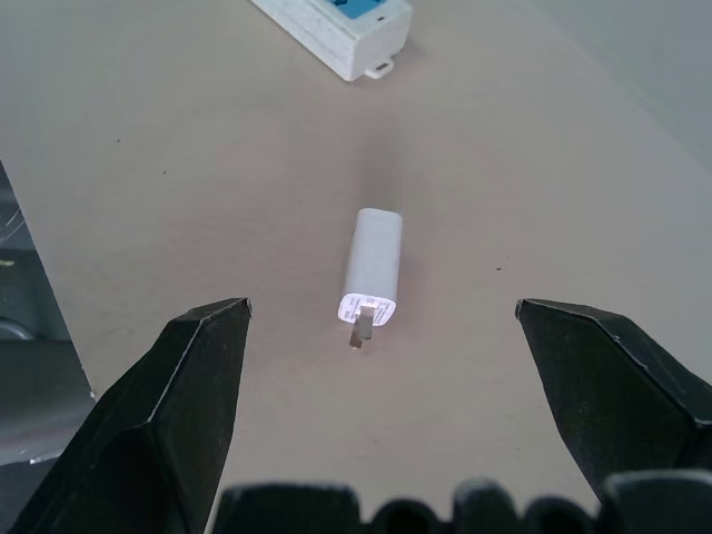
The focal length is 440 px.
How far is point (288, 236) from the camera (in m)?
0.237
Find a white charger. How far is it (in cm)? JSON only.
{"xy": [367, 306], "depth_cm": 20.3}
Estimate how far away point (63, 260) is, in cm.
21.5
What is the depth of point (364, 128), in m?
0.277
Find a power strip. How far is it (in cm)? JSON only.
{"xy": [357, 36], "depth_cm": 26.7}
